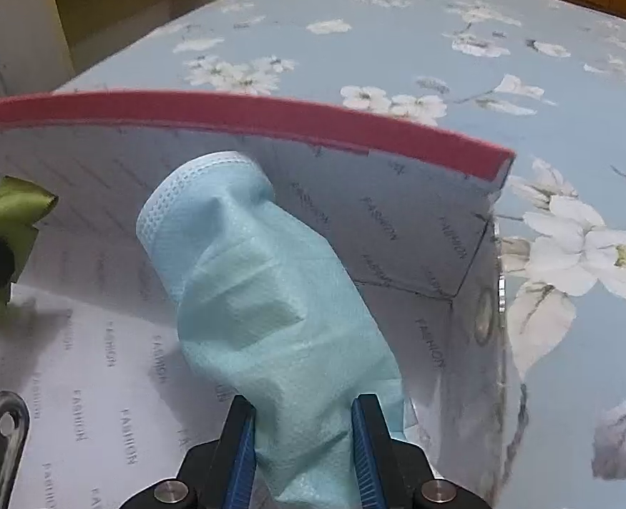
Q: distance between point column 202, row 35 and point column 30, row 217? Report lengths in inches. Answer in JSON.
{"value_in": 17.6}
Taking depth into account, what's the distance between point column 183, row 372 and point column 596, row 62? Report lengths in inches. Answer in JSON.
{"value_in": 25.5}
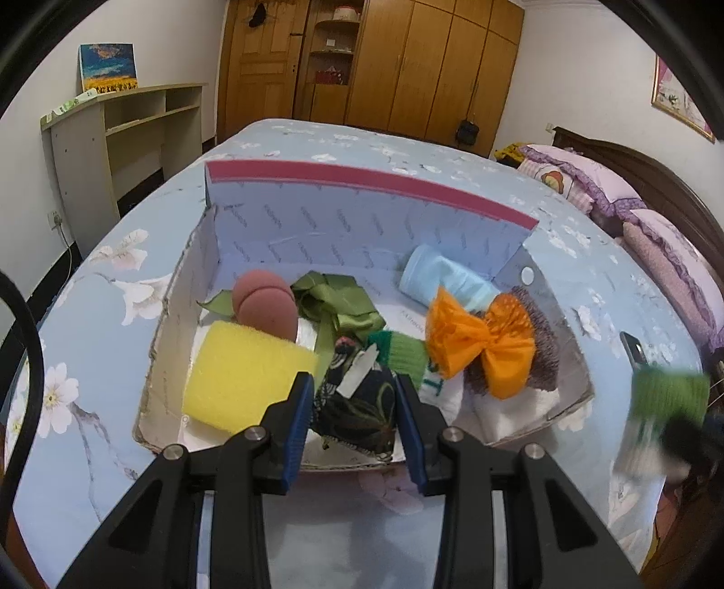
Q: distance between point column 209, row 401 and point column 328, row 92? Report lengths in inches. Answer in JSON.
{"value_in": 115.6}
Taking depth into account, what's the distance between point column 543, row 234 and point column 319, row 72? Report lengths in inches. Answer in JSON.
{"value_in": 113.6}
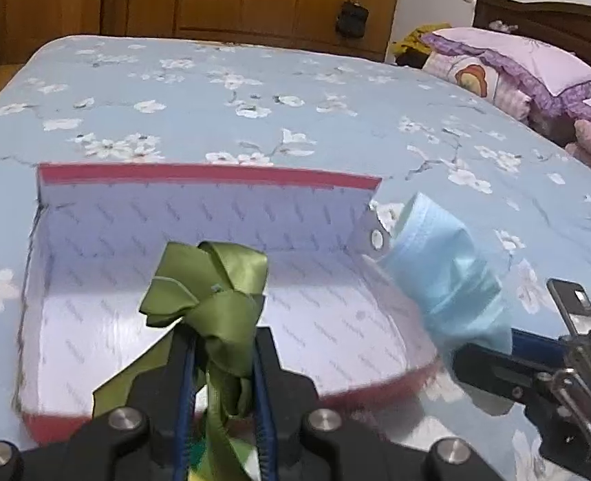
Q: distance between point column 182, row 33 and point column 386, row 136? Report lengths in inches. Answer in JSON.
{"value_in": 91.1}
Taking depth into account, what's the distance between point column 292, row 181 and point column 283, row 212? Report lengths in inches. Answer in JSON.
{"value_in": 1.3}
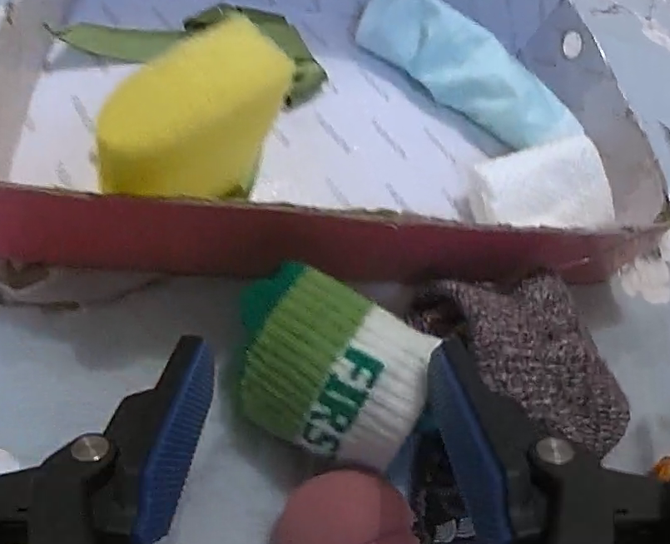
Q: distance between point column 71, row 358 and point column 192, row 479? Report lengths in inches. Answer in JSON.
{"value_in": 2.1}
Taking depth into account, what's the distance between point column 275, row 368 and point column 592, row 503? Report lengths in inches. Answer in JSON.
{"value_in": 3.4}
